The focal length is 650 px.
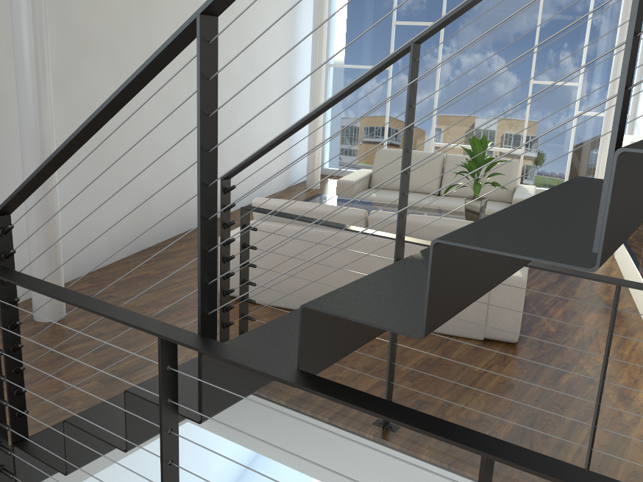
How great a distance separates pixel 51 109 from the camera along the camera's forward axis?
2.96 meters

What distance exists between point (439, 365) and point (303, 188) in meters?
4.26

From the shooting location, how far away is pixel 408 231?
323cm

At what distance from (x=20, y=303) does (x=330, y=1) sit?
5.32 meters

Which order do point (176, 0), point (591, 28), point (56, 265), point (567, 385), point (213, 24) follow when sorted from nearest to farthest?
point (213, 24)
point (567, 385)
point (56, 265)
point (176, 0)
point (591, 28)

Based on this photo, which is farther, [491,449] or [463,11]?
[463,11]

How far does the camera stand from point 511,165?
219 inches

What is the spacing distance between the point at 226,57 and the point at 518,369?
3.52m

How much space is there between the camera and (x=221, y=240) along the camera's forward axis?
2465 millimetres

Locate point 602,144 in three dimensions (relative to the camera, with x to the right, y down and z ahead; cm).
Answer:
(259, -89, 599)

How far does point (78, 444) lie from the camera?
1753 millimetres

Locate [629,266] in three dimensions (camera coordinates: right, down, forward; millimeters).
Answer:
(1979, 166, 4159)

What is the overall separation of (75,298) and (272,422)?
1.27 m

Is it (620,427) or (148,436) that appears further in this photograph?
(620,427)

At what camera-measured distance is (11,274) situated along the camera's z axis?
164 centimetres

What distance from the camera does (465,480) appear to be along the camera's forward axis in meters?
2.12

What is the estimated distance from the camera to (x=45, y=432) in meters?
1.94

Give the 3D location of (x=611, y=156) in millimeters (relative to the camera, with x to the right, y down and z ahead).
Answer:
(377, -110, 841)

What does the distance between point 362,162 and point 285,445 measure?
18.2ft

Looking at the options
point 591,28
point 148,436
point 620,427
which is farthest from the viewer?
point 591,28

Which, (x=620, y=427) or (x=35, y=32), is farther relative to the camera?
(x=35, y=32)

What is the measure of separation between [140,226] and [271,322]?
10.0 ft

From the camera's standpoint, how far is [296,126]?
2.18 m
